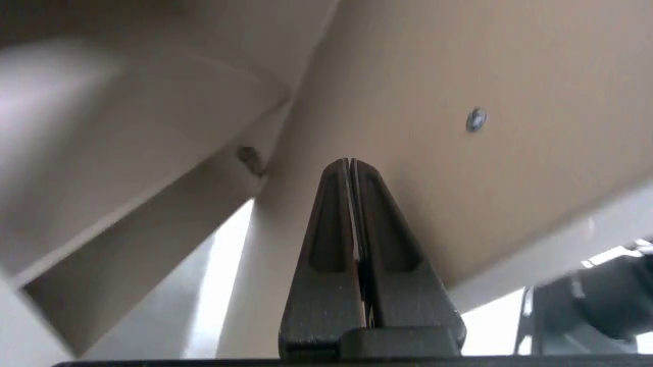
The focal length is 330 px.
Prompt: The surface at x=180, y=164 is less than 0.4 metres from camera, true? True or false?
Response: True.

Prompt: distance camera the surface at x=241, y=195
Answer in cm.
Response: 67.4 centimetres.

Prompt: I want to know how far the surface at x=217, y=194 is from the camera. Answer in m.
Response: 0.652 metres.

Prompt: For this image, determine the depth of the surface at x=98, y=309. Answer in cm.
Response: 45.9 centimetres.

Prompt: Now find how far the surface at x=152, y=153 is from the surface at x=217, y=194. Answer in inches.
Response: 12.7 inches.

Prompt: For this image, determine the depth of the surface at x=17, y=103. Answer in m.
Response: 0.310 metres.

